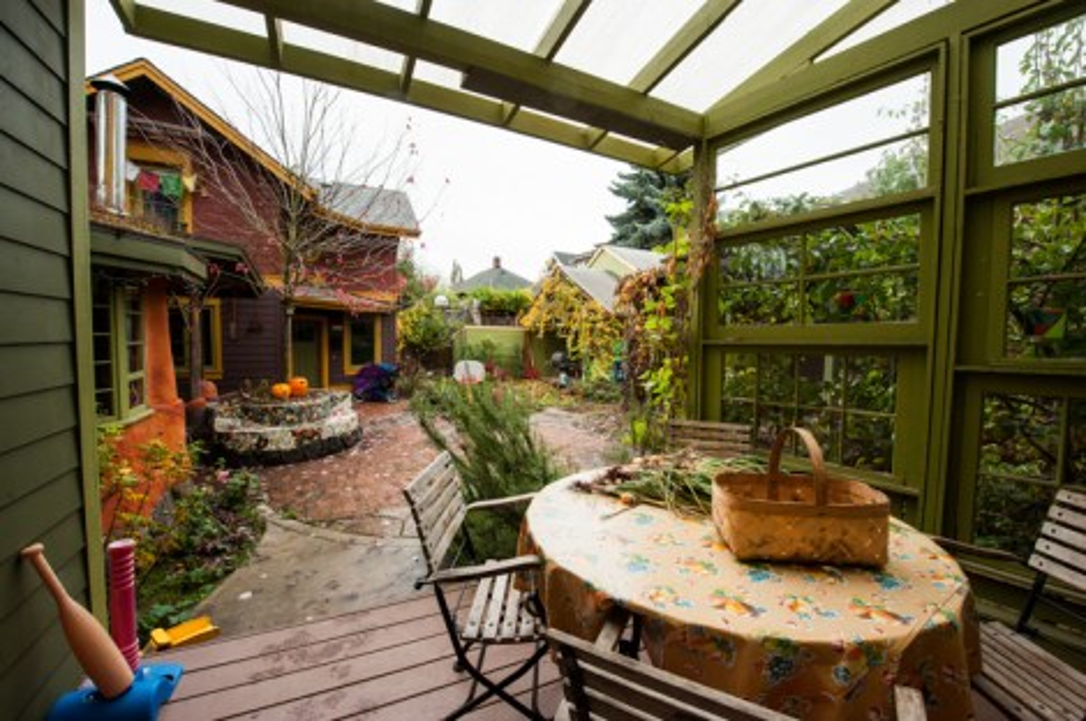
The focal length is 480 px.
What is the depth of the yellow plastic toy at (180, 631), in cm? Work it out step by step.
Edge pixels: (149, 643), (216, 625)
Real span ≈ 34.3 cm
Span in the image = √((216 − 149)² + (643 − 625)²) = 69 px
Distance = focal length × real span / span in the image = 480 × 34.3 / 69 = 238.6 cm
